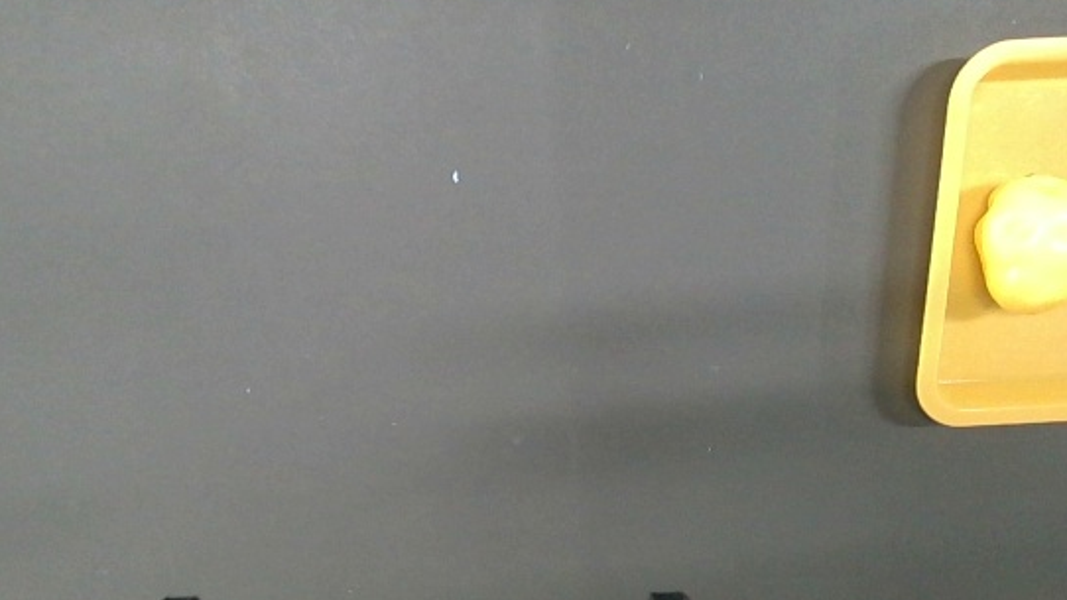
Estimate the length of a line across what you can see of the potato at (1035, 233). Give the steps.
True size: about 8.8 cm
Edges: (1028, 176), (1044, 308)
Size in pixels = sqrt((1044 - 1028)^2 + (308 - 176)^2) = 133 px
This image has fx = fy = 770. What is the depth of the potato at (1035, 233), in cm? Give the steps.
Depth = focal length * true size / size in pixels = 770 * 8.8 / 133 = 50.9 cm
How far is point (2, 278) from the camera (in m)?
0.540
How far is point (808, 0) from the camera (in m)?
0.498
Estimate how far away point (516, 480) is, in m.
0.587
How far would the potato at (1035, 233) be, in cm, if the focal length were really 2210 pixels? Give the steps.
Depth = focal length * true size / size in pixels = 2210 * 8.8 / 133 = 146.2 cm
